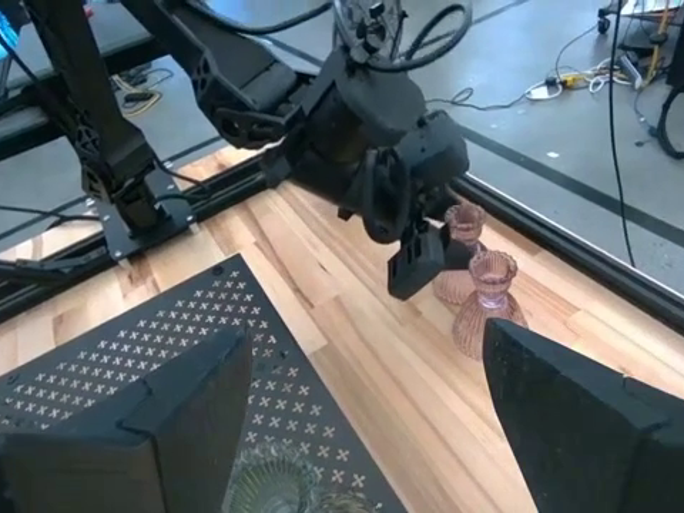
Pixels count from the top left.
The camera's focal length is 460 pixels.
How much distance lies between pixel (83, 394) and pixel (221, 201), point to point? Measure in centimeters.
about 41.4 cm
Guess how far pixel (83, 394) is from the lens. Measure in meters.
about 0.313 m
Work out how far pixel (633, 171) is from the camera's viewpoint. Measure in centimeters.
about 186.8 cm
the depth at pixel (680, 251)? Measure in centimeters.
about 153.7 cm
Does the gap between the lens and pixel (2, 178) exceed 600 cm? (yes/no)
no
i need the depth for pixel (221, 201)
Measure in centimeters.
about 68.7 cm
